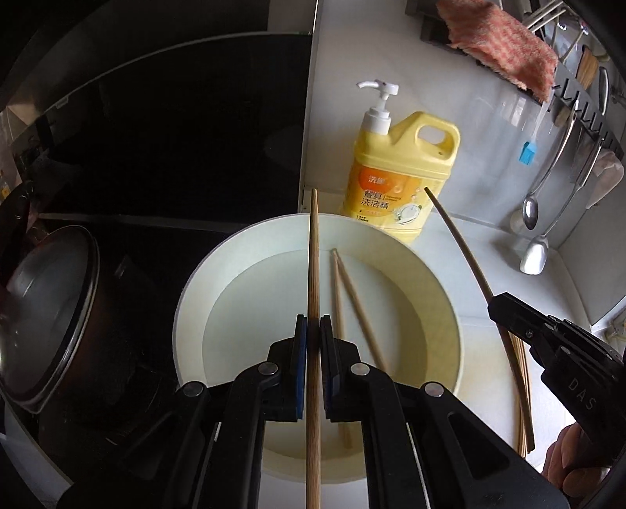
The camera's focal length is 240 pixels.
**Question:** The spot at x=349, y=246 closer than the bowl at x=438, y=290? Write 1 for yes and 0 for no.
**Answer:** 0

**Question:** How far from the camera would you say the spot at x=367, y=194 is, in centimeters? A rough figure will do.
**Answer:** 30 cm

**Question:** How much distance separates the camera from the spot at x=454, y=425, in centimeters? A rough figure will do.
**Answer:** 5 cm

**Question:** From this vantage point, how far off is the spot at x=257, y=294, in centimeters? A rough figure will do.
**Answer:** 28 cm

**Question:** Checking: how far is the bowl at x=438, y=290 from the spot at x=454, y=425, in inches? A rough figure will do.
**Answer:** 9 in

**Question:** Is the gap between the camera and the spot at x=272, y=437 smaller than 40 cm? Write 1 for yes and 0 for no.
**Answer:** 1

